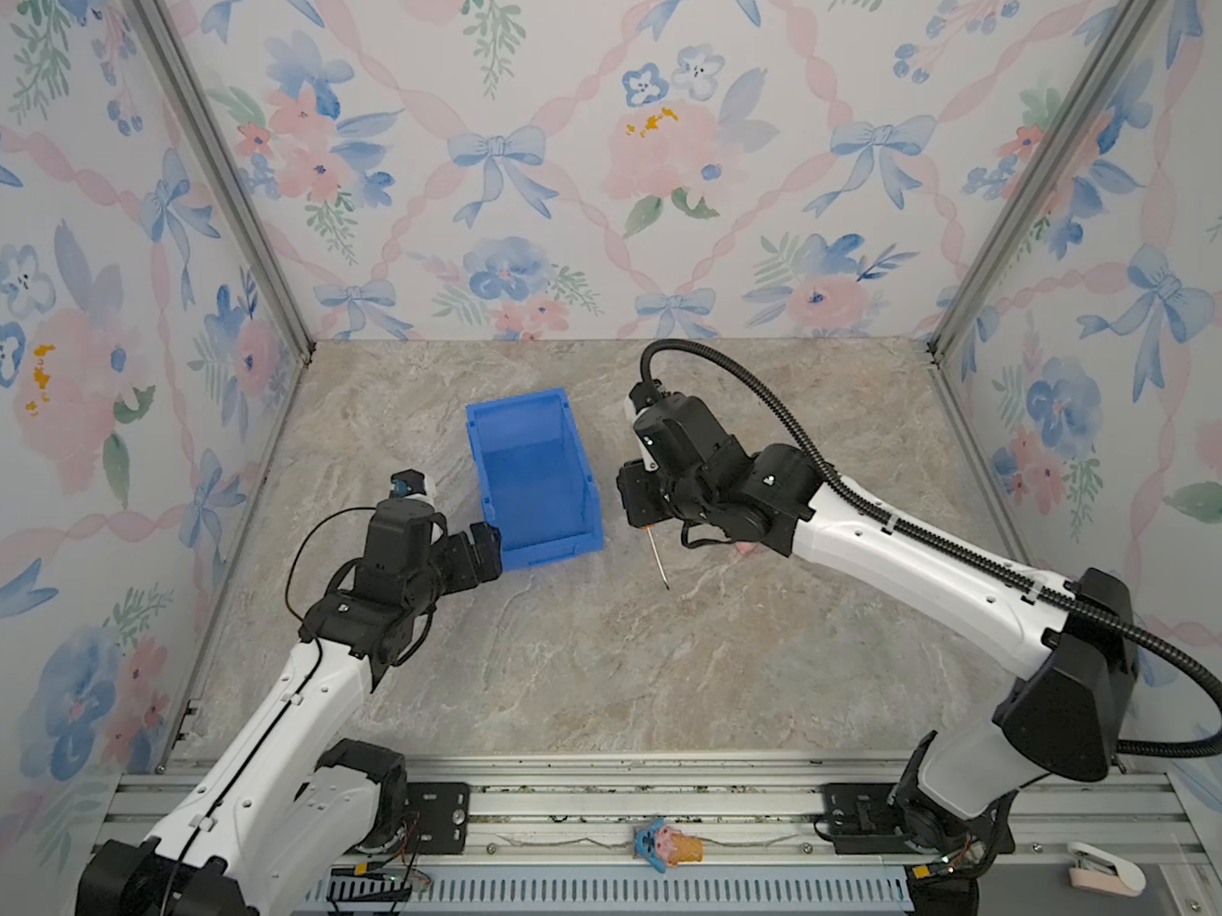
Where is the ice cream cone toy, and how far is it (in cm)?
(664, 847), 71.0 cm
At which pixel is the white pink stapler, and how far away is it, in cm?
(1091, 868), 71.1 cm
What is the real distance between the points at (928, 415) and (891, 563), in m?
0.746
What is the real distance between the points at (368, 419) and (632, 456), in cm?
44.6
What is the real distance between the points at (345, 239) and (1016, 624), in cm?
102.7
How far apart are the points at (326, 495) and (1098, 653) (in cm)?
94.3
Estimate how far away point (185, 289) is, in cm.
91.3
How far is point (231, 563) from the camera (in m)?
1.008
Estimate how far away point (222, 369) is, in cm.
101.3
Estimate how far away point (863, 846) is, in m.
0.733
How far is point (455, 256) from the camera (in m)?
1.118
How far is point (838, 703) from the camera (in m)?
0.838
